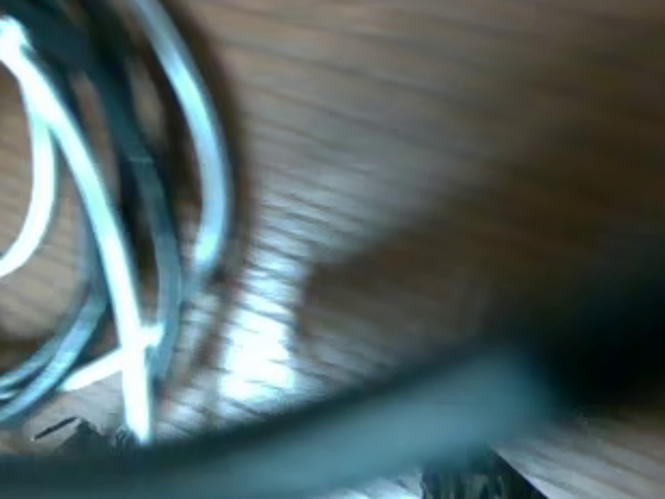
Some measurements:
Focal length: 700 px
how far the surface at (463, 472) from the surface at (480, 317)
1 inch
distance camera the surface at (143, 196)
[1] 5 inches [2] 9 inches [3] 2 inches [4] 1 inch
1
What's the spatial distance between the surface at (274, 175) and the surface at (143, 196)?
1 inch
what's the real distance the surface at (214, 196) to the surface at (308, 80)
1 inch
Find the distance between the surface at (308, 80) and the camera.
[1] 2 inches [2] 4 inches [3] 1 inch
2
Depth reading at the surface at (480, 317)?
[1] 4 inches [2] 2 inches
1
